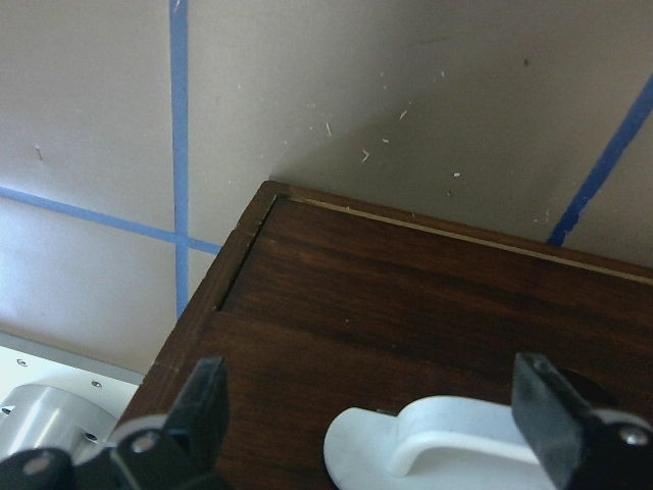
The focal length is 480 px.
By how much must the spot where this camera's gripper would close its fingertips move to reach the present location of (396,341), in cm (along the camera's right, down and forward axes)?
(1.6, 0.4, 5.0)

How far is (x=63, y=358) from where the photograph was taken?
468mm

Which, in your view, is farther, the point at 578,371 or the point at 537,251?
the point at 537,251

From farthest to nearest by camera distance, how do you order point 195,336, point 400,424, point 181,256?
point 181,256 → point 195,336 → point 400,424

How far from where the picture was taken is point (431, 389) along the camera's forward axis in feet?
0.630

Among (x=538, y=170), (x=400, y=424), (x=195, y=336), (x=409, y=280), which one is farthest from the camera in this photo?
(x=538, y=170)

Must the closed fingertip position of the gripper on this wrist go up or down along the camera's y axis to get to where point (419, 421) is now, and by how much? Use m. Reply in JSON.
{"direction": "down", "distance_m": 0.022}

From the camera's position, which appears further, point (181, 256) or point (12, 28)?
point (181, 256)

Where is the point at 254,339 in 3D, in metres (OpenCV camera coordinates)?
(-0.033, 0.040, 0.199)

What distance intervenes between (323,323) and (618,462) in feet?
0.454

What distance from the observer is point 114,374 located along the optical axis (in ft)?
1.522

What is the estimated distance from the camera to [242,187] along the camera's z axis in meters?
0.306

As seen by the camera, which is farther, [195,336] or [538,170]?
[538,170]

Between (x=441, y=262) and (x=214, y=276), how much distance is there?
0.391 feet

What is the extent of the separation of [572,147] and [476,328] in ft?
0.366

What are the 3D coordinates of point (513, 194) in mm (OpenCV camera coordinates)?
(103, -28, 274)

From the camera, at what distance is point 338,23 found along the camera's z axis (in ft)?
0.774

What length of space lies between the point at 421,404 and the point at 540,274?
0.432ft

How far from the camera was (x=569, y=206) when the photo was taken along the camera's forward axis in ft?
0.894

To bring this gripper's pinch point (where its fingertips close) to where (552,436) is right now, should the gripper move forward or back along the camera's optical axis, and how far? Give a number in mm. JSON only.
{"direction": "back", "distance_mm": 45}

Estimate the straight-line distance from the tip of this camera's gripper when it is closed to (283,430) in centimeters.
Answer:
4.2

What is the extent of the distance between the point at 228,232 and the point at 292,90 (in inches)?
4.56

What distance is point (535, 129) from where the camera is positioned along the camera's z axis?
249 millimetres

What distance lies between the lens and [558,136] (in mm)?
249

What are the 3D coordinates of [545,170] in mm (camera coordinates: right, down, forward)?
(116, -40, 262)

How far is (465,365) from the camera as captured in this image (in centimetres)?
20.4
